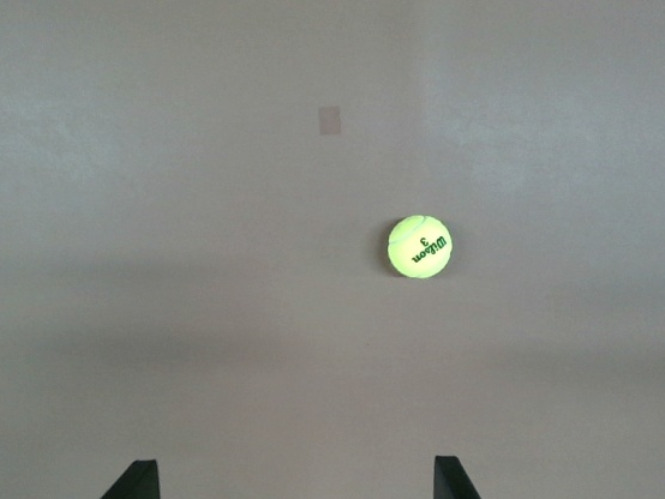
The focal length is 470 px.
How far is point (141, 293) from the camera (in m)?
0.550
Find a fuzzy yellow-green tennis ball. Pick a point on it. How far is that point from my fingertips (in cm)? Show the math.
Where the fingertips would meet: at (299, 468), depth ≈ 16.4 cm
Fuzzy yellow-green tennis ball: at (419, 248), depth ≈ 48.2 cm
Ahead = object depth − fingertip depth = 48.2 − 16.4 = 31.8 cm
Right of the fingertips ≈ 10.4 cm
Down from the fingertips ≈ -10.8 cm
Total distance = √(ahead² + right² + down²) = √(31.8² + 10.4² + (-10.8)²) = 35.2 cm
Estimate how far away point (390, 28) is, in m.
0.495
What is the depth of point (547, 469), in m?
0.597
